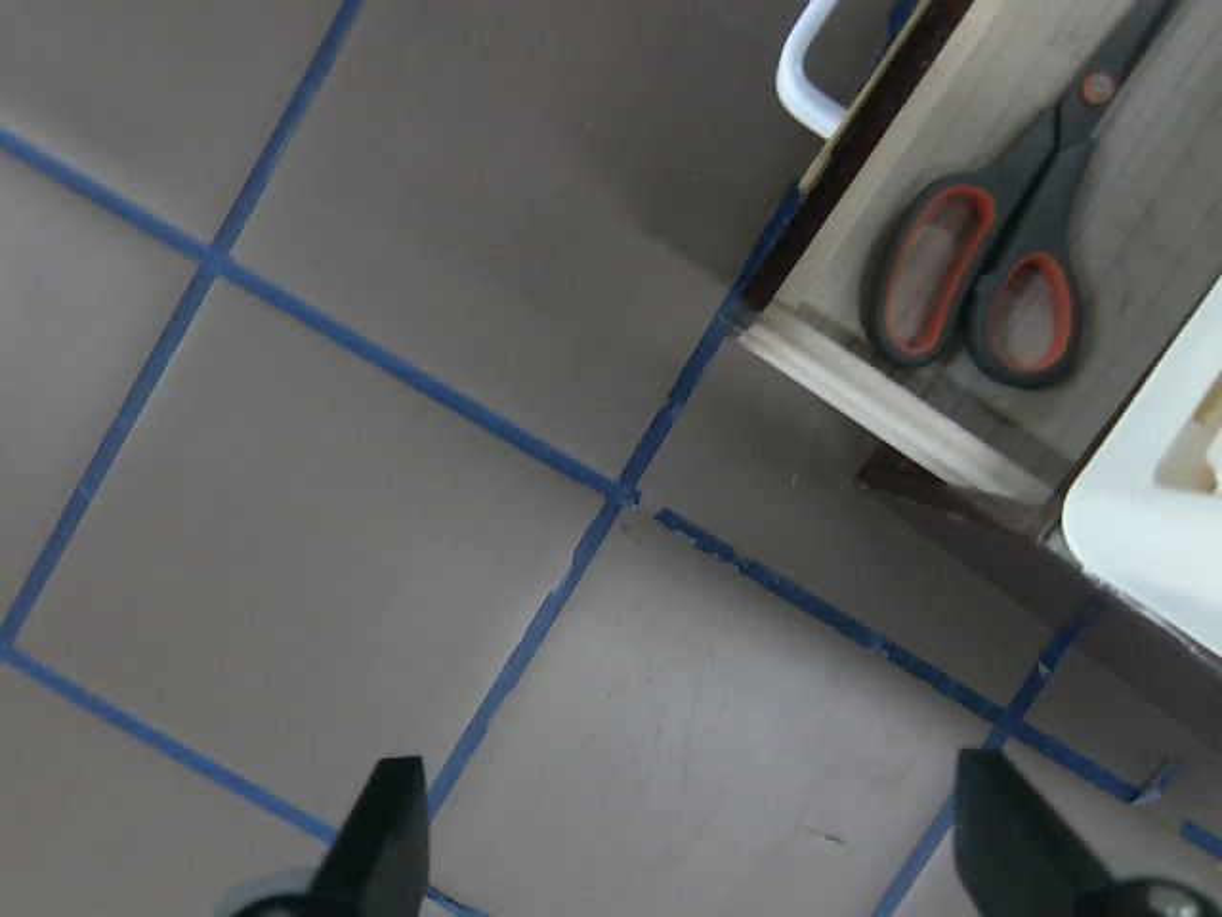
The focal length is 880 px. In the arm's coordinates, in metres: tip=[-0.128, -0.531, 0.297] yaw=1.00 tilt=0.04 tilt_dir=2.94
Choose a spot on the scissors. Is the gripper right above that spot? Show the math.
Scissors: pixel (978, 249)
Going straight down, the gripper lands at: (648, 530)
Offset right in the picture ≈ 0.128 m
Offset up in the picture ≈ 0.127 m
Picture right, in the arm's axes = (cos(yaw), sin(yaw)) = (cos(1.00), sin(1.00)) = (0.540, 0.841)
Picture up, in the arm's axes = (-sin(yaw), cos(yaw)) = (-0.841, 0.540)
Move = offset right * picture right + offset up * picture up = 0.128 * (0.540, 0.841) + 0.127 * (-0.841, 0.540) = (-0.038, 0.176) m
Goal = tip + move = (-0.128, -0.531) + (-0.038, 0.176) = (-0.166, -0.355) m
Length of the move = sqrt((-0.038)^2 + 0.176^2) = 0.180 m
Lined up (within 0.02 m)? 0.180 >= 0.02, so no
